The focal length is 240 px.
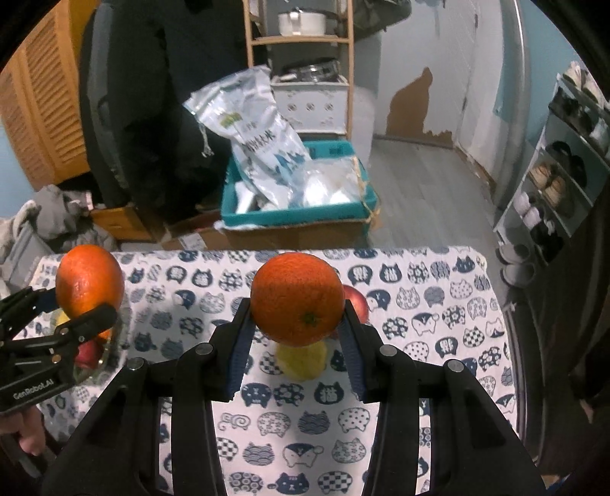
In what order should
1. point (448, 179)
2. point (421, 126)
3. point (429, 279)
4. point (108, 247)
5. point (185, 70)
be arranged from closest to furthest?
point (429, 279) → point (185, 70) → point (108, 247) → point (448, 179) → point (421, 126)

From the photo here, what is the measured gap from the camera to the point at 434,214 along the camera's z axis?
3.187ft

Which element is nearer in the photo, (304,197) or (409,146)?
(304,197)

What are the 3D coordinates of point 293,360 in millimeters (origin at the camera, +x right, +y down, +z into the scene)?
(-1, 133, 254)

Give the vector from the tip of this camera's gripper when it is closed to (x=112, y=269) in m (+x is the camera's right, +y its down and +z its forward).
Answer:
(-0.137, -0.020, 0.008)

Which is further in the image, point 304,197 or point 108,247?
point 108,247

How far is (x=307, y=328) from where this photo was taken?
96 mm

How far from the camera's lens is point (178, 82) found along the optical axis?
16.01 inches

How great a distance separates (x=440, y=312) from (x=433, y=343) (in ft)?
0.17

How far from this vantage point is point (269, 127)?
0.55 m

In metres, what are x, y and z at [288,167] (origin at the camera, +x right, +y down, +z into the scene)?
(-0.016, -0.189, 0.542)

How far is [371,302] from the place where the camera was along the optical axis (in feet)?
1.11

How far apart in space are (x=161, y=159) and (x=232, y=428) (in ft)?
2.06

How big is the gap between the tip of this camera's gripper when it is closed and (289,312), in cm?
3.5

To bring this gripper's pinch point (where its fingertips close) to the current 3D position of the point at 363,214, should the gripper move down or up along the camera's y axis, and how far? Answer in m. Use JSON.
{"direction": "up", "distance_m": 0.109}

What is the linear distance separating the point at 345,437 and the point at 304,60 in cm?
103.0

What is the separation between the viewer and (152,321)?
1.022 feet

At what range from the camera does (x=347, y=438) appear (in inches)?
8.66

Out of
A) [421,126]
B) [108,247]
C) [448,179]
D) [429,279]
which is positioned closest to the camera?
[429,279]

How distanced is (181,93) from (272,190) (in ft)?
1.11

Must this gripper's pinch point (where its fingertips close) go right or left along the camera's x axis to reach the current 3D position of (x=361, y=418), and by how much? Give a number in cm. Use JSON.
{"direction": "right", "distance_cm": 8.6}

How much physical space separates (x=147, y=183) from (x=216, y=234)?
291 mm

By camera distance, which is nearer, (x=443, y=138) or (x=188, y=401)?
(x=188, y=401)

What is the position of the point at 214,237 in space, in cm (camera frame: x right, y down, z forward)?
(-26.6, -3.0, 75.2)

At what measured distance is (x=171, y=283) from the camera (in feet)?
1.17

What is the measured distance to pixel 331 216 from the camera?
51.4 centimetres

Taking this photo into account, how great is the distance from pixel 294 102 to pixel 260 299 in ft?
2.15
